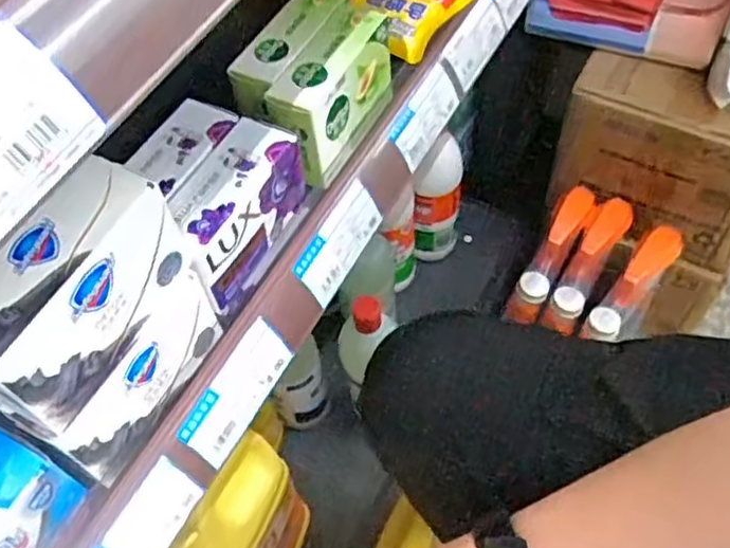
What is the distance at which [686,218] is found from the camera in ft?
2.52

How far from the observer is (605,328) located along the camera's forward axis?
0.74 metres

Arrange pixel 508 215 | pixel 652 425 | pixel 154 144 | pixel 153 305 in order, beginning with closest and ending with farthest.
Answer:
1. pixel 153 305
2. pixel 154 144
3. pixel 652 425
4. pixel 508 215

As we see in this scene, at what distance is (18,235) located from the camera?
10.71 inches

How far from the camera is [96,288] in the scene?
10.84 inches

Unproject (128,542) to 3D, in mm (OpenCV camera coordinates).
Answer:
(-118, 134, 348)

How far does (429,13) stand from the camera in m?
0.48

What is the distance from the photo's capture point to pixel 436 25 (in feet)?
1.58

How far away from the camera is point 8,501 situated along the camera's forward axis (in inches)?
11.01

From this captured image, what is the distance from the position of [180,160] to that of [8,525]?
189mm

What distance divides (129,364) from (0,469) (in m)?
0.07

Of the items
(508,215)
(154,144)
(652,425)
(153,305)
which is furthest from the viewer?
(508,215)

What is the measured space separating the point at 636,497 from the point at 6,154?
0.31 meters

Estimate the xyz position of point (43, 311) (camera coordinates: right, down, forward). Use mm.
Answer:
(-120, 14, 260)

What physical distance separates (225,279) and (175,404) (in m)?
0.07

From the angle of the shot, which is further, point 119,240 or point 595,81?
point 595,81

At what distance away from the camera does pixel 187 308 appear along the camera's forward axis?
1.125ft

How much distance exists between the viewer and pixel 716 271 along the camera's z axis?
80.5cm

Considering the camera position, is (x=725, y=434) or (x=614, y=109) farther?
(x=614, y=109)

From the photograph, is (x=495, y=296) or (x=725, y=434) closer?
(x=725, y=434)

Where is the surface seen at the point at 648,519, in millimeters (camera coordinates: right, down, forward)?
(133, 116, 336)

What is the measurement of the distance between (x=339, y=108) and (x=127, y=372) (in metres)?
0.19

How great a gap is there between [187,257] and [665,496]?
25.1cm
